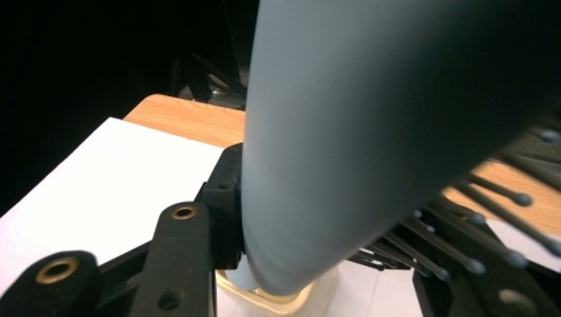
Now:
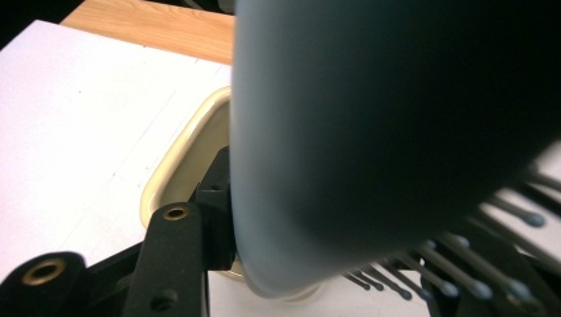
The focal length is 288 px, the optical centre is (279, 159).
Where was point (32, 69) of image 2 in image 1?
[106, 156]
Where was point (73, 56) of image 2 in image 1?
[136, 146]
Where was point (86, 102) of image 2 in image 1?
[146, 182]
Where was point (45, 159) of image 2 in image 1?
[116, 226]
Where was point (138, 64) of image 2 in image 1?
[184, 153]
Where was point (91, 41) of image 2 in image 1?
[149, 134]
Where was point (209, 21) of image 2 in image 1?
[236, 118]
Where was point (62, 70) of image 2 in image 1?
[128, 157]
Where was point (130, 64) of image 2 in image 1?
[178, 153]
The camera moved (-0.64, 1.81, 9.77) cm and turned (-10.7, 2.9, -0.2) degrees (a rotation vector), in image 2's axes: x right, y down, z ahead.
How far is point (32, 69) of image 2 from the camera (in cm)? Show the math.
Same point in image 1: (106, 156)
Lens distortion: small
Corrected for the turn = (106, 156) rotated by (10.7, -2.9, 0.2) degrees = (82, 100)
Parallax in x = 82 − 32 = 50 px
Pixels from centre = 82 − 279 = -197 px
Depth = (focal length × move right − pixels from centre × move ahead) / parallax = (288 × (-0.64) − (-197) × 9.77) / 50 = (-184.32 − (-1924.69)) / 50 = 1740.37 / 50 = 34.8 cm
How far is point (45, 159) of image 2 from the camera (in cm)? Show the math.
Same point in image 1: (116, 226)
Lens distortion: small
Corrected for the turn = (116, 226) rotated by (10.7, -2.9, 0.2) degrees = (101, 172)
Parallax in x = 101 − 45 = 56 px
Pixels from centre = 101 − 279 = -178 px
Depth = (focal length × move right − pixels from centre × move ahead) / parallax = (288 × (-0.64) − (-178) × 9.77) / 56 = (-184.32 − (-1739.06)) / 56 = 1554.74 / 56 = 27.8 cm
